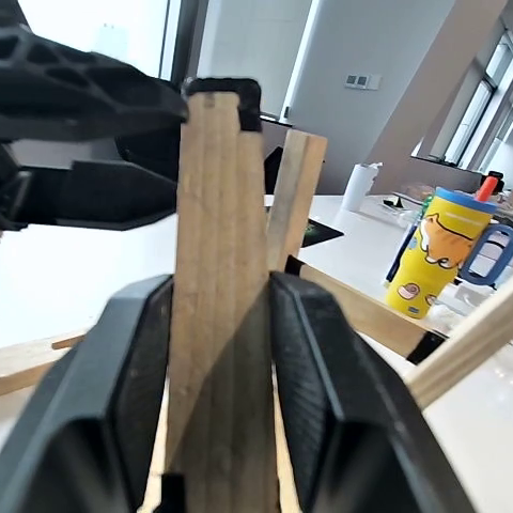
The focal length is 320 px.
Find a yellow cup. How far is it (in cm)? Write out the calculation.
Position in the image: (454, 229)
Opposite edges: (432, 304), (485, 203)
Size in the image = √((485 − 432)² + (304 − 203)²) = 114 px
Real size ≈ 17.8 cm
Distance from the camera = focal length × real size ÷ size in the image = 320 × 17.8 ÷ 114 = 50.0 cm
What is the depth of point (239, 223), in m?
0.101
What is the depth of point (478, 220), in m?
0.481
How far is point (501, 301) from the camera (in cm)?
9.0
